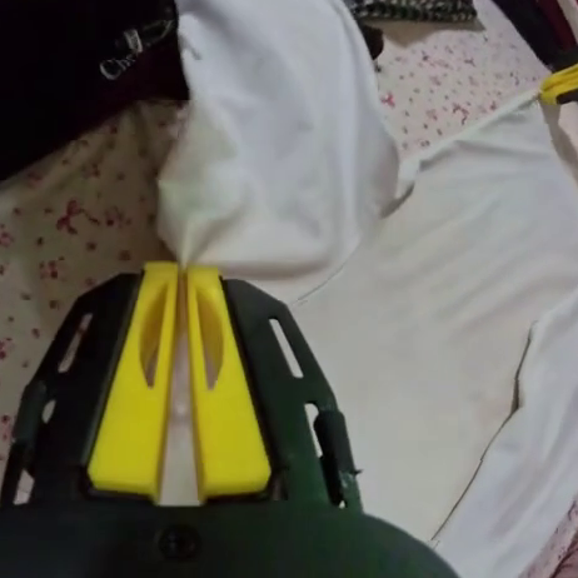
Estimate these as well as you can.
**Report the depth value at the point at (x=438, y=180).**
34.9 centimeters.

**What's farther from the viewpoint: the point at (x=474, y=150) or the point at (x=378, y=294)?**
The point at (x=474, y=150).

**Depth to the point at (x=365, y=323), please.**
28.1 centimeters.

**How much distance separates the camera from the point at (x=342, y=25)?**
27.9 centimeters.

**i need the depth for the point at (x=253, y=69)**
24.0 centimeters.

